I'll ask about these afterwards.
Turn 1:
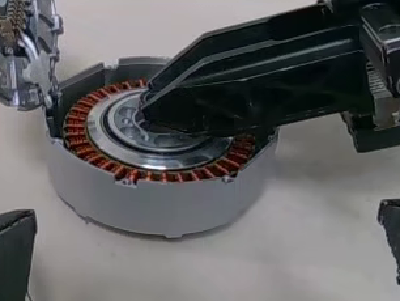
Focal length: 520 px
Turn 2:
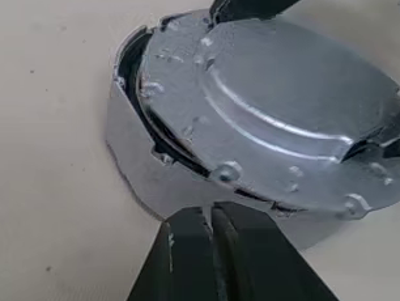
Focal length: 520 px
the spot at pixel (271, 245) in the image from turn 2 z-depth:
0.08 metres.
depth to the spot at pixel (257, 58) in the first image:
0.17 metres.
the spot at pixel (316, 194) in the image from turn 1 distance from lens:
0.20 metres.
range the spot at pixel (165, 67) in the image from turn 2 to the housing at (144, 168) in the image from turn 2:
0.03 metres.
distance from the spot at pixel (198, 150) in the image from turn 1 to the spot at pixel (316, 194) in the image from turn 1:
0.05 metres.
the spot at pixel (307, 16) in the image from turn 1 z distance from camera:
0.18 metres.
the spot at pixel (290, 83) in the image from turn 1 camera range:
0.16 metres.
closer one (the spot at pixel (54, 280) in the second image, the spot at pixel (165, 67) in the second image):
The spot at pixel (54, 280) in the second image.
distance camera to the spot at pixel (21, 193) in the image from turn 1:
0.19 metres.
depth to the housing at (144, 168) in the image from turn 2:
0.15 metres.
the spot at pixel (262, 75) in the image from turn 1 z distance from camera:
0.16 metres.
